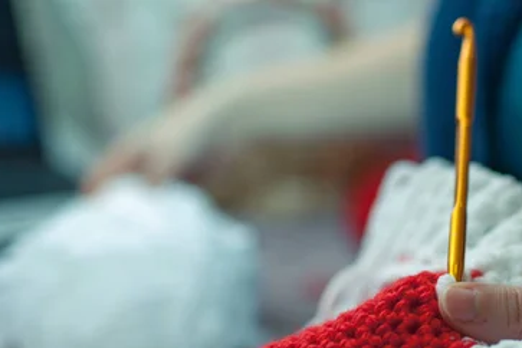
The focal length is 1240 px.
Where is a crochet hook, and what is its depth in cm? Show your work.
Pixel: (462, 150)
Opposite edges: (456, 279), (468, 20)
Span in pixels = √((468 - 456)² + (279 - 20)²) = 259 px
True span ≈ 11.2 cm
Distance from the camera = focal length × true span / span in pixels = 1240 × 11.2 / 259 = 53.6 cm
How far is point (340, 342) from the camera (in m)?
0.510
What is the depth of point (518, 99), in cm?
71.6
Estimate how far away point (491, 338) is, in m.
0.506
